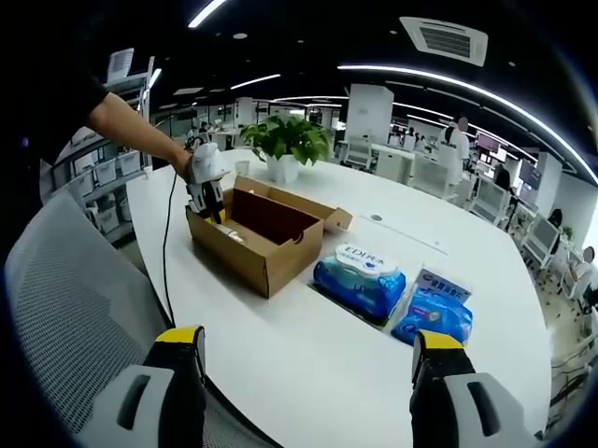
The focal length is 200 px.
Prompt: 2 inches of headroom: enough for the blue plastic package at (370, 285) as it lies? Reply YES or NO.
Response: NO

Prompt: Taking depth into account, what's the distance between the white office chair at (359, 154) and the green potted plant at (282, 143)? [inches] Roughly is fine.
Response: 115 inches

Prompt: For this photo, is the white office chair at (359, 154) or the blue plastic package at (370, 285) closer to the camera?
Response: the blue plastic package

